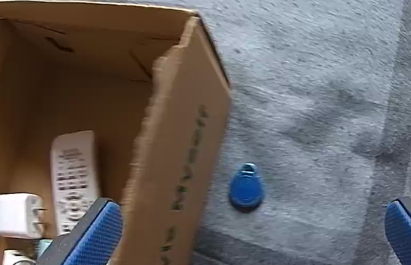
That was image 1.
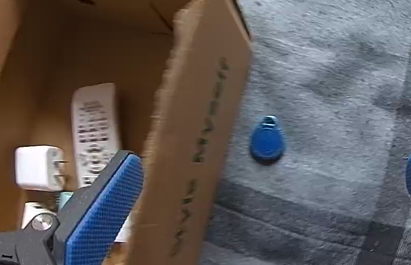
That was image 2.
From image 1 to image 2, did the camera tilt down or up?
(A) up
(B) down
(B) down
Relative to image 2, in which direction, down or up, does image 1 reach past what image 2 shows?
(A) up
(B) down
(A) up
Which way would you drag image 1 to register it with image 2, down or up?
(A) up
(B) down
(A) up
